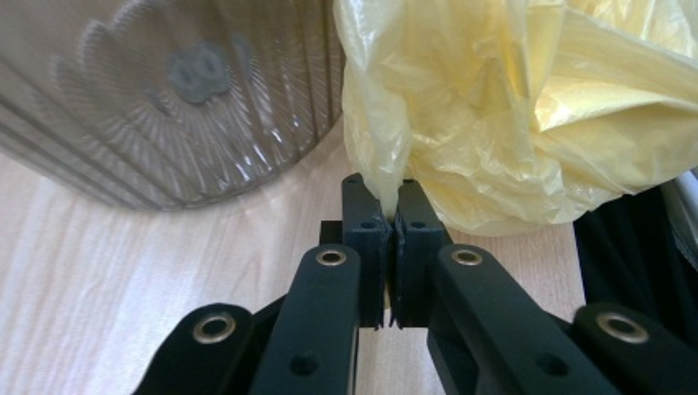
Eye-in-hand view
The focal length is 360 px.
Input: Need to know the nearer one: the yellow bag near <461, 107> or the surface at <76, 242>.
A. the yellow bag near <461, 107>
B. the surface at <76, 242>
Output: A
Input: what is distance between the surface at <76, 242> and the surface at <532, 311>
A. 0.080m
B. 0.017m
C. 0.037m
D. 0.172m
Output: D
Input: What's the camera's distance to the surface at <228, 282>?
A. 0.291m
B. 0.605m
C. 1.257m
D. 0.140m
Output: D
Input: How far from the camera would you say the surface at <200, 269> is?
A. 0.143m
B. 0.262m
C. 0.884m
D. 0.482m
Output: A
